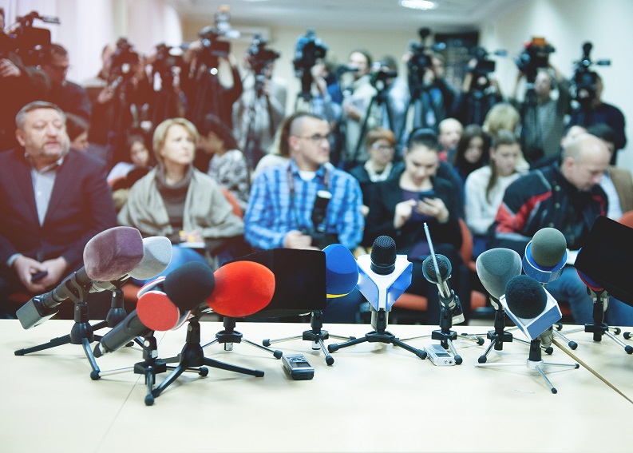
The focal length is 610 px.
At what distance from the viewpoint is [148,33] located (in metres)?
5.16

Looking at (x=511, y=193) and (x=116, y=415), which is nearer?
(x=116, y=415)

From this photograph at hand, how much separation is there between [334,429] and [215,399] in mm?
313

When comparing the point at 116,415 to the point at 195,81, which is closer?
the point at 116,415

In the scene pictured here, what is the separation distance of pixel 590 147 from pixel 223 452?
10.0ft

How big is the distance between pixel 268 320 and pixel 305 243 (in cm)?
47

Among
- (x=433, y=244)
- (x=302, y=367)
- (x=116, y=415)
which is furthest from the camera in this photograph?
(x=433, y=244)

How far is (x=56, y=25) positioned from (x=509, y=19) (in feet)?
14.3

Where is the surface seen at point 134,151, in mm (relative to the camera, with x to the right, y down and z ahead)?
(-1179, -486, 3920)

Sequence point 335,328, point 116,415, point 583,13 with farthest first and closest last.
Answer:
point 583,13, point 335,328, point 116,415

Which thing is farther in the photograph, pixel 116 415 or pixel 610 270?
pixel 610 270

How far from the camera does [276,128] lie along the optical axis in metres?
4.23

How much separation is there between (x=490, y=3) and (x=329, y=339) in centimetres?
518

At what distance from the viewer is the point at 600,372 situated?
1.70m

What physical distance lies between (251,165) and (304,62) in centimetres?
77

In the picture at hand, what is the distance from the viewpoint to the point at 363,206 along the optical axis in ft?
12.4

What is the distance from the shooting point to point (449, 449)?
121 cm

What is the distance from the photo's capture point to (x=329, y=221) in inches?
135

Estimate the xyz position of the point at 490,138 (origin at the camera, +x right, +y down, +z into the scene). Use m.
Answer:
(1.20, -0.61, 4.17)

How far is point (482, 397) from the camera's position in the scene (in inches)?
58.8

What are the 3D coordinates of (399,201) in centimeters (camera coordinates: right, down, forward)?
(48, -14, 352)

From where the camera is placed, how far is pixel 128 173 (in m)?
3.84

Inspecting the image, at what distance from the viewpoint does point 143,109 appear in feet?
13.1
